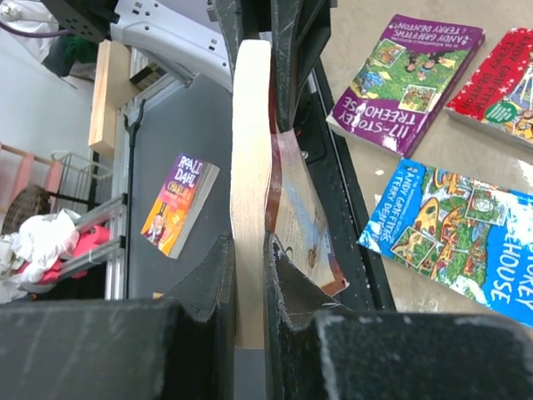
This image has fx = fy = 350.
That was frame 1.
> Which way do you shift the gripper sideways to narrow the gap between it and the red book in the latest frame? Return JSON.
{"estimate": "right"}
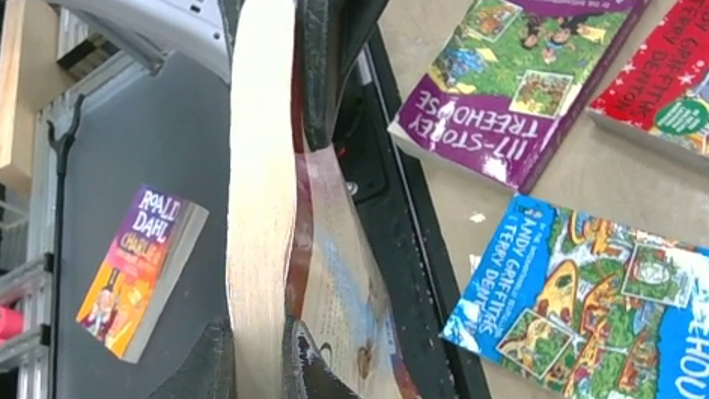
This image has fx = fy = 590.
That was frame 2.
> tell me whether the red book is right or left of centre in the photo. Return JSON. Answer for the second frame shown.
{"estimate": "right"}
